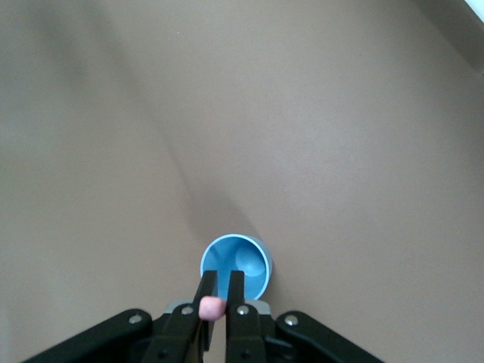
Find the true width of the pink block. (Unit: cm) 1.1 cm
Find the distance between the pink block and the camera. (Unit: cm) 12.1 cm
